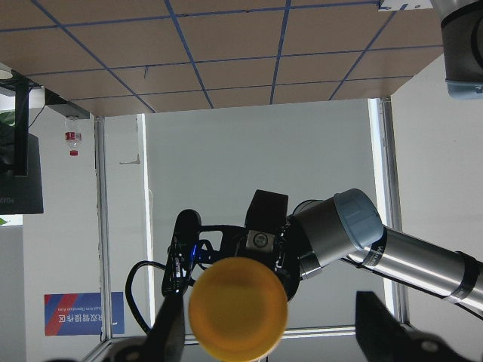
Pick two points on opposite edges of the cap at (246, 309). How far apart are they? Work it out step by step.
Real size ≈ 4.1 cm
Endpoints: (189, 309), (287, 309)
Size in the image = 287 - 189 = 98 px
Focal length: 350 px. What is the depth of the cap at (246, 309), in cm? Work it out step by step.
Depth = focal length × real size / size in the image = 350 × 4.1 / 98 = 14.6 cm
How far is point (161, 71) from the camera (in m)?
1.02
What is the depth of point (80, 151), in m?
2.59
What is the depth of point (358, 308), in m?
0.14
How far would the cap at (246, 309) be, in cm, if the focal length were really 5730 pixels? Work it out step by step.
Depth = focal length × real size / size in the image = 5730 × 4.1 / 98 = 239.7 cm
